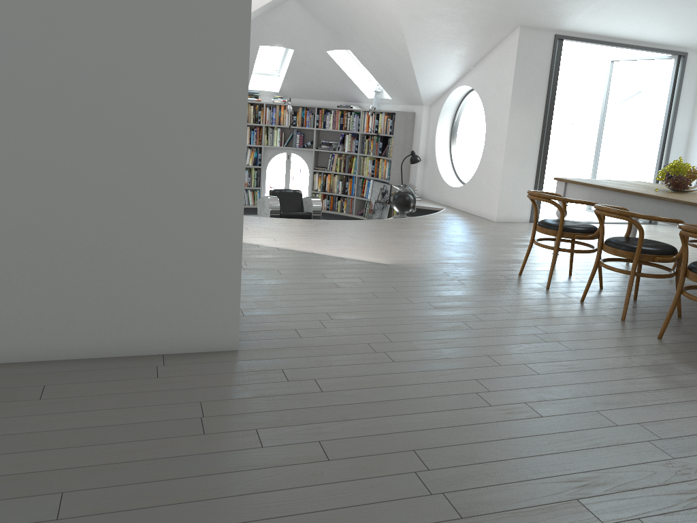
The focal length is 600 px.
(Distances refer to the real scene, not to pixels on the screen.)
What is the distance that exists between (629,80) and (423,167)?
32130 millimetres

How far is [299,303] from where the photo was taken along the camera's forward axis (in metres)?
3.88

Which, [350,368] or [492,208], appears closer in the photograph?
[350,368]

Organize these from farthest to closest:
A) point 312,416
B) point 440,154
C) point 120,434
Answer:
point 440,154
point 312,416
point 120,434

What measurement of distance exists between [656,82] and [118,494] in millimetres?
29325

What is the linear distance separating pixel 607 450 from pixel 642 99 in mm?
28106

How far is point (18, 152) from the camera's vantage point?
255cm

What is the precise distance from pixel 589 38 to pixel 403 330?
19.6 ft

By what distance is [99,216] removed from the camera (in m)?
2.70

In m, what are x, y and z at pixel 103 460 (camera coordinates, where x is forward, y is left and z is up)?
(2.03, 0.83, -0.73)

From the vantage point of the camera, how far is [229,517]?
1.79 metres

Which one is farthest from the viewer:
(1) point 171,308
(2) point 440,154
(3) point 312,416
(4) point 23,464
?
(2) point 440,154

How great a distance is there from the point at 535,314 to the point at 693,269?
0.97 metres

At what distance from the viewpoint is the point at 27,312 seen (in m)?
2.69

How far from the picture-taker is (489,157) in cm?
806

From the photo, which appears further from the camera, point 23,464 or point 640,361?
point 640,361

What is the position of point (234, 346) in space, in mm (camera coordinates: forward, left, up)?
(3038, 574, -518)

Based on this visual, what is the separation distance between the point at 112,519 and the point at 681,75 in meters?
9.02

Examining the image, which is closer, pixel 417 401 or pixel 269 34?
pixel 417 401

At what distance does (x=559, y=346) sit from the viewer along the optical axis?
3.44 meters

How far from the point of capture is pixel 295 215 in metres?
9.05

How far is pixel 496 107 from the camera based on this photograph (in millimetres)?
7901

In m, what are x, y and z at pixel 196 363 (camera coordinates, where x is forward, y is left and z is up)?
(2.86, 0.72, -0.57)
